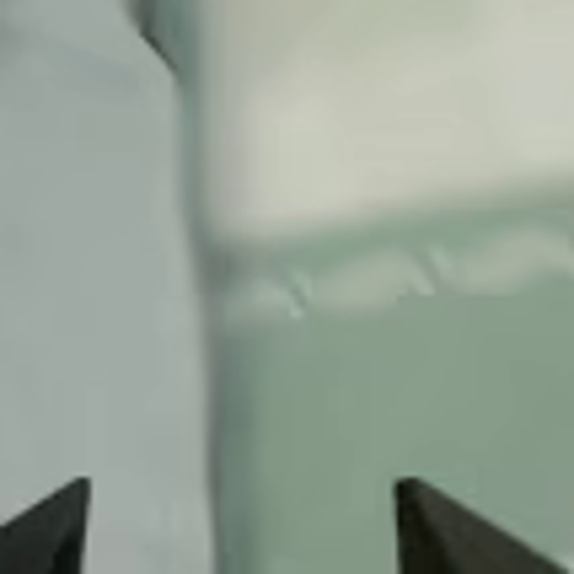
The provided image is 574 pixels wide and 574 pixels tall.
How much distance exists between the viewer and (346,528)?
0.344 meters

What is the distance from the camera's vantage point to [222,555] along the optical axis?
1.189ft

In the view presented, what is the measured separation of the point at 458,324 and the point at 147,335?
8.9cm

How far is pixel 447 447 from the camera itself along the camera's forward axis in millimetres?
326

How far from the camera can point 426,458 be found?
33.0cm

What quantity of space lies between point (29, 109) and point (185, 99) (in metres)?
0.048

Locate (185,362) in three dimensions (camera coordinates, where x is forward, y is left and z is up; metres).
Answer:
(0.344, 0.029, -0.021)

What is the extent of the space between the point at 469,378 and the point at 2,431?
14.7 cm

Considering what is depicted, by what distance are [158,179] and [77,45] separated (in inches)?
1.64

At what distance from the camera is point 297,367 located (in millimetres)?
332

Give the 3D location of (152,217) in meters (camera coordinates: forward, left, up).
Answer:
(0.335, 0.037, 0.019)

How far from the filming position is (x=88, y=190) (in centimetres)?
33.9

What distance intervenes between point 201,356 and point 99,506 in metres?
0.064

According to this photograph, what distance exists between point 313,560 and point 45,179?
13.2 cm

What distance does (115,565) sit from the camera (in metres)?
0.376

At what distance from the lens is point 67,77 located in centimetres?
33.0

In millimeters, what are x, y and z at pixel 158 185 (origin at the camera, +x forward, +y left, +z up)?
(331, 35, 28)

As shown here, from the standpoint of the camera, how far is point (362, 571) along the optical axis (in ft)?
1.133
